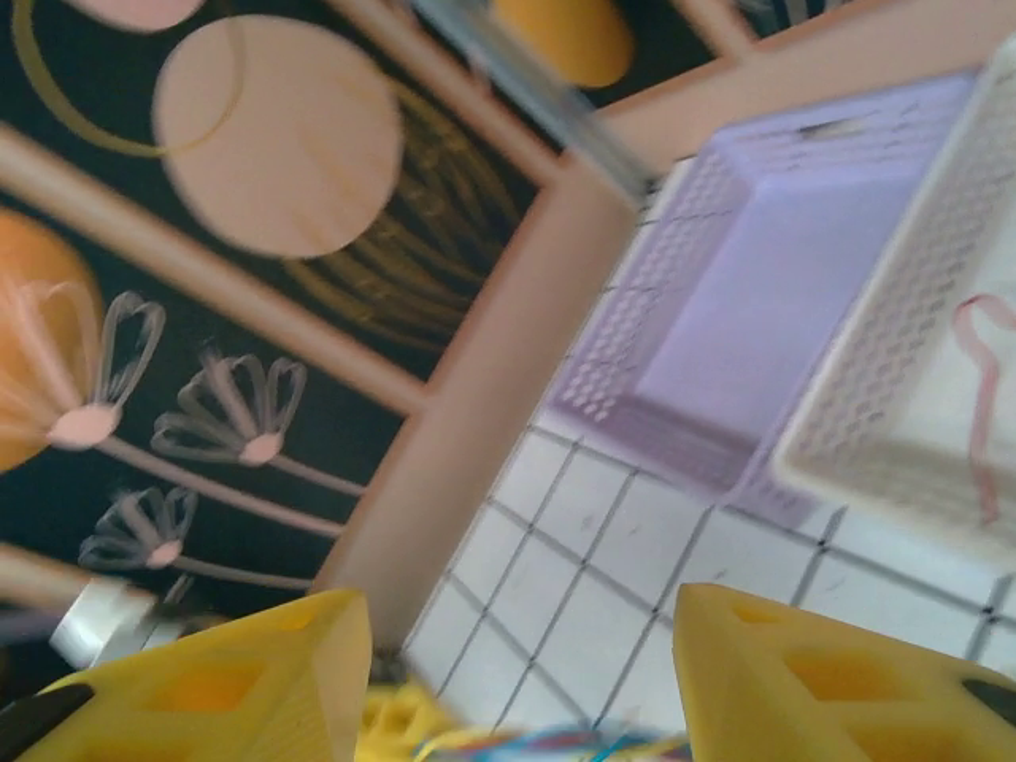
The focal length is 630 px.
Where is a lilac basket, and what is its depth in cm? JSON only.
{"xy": [689, 372], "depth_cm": 59.8}
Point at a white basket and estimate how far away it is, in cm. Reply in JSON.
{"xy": [877, 437], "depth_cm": 41.4}
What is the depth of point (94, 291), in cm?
61.4
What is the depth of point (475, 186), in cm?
79.0
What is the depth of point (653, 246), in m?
0.627
